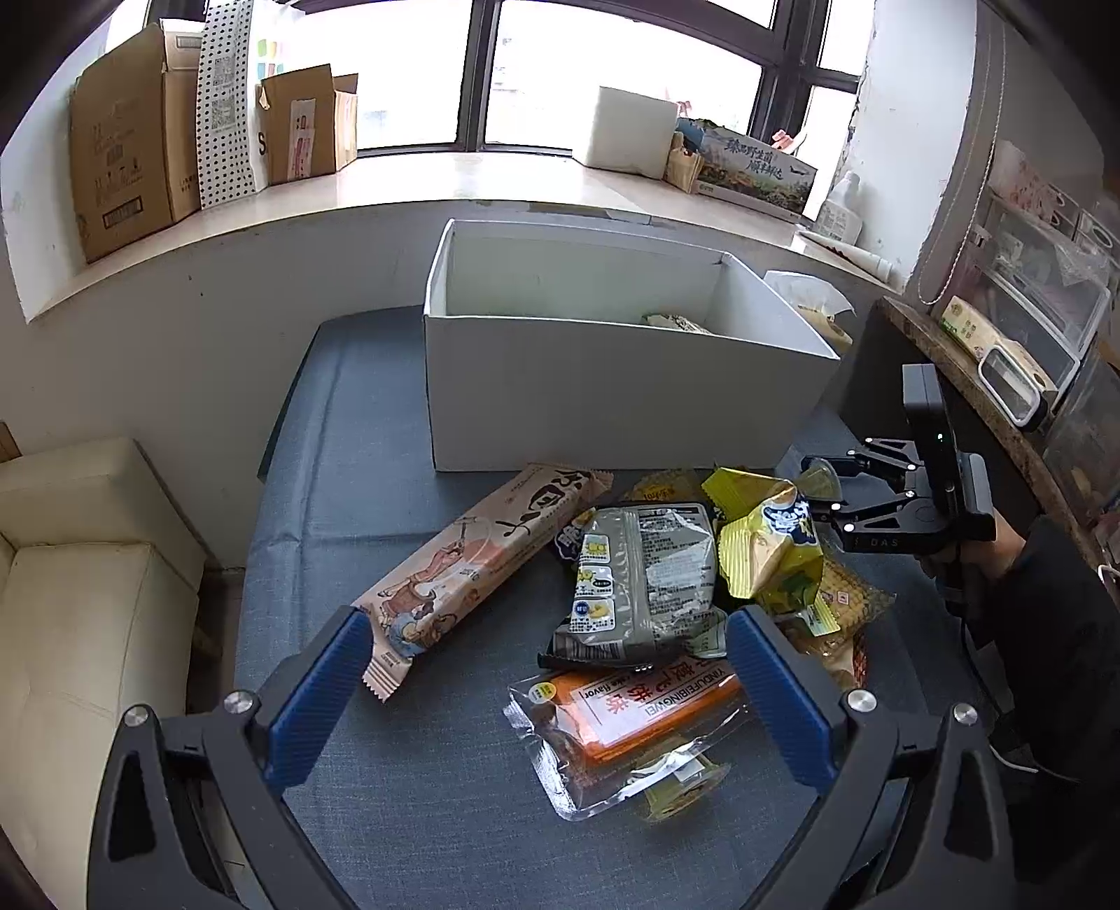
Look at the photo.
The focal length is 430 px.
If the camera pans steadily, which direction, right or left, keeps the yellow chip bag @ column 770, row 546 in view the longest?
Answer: right
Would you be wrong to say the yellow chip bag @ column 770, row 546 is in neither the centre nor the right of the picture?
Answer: yes
